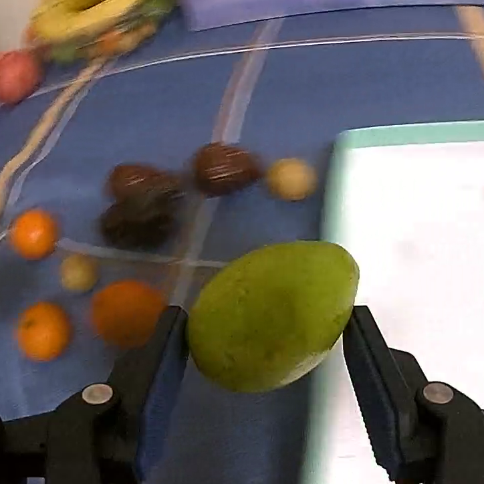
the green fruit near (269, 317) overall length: 5.2 cm
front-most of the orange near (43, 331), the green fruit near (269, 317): the green fruit
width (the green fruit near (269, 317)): 3.7 cm
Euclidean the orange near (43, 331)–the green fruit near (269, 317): 17.1 cm
